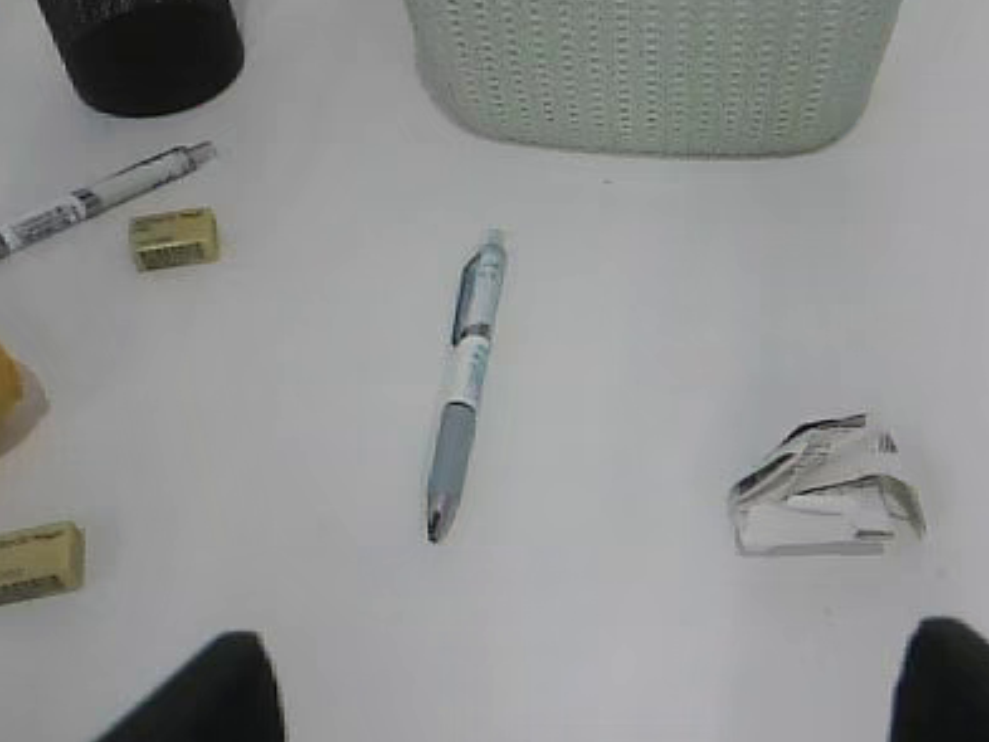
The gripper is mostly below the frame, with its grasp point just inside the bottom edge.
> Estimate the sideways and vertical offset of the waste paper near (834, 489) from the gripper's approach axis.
Go 8.4 centimeters to the right and 10.3 centimeters down.
